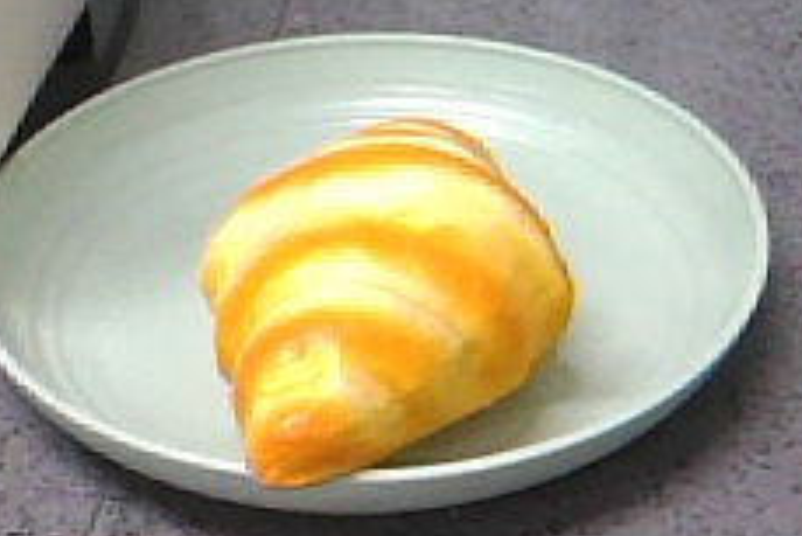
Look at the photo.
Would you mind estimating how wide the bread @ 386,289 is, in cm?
Best guess: 7.6 centimeters.
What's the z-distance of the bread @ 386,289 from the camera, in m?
0.350 meters from the camera.
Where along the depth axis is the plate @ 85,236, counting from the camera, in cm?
The plate @ 85,236 sits about 45.3 centimeters away.
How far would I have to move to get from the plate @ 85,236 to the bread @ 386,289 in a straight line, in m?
They're about 0.128 meters apart.
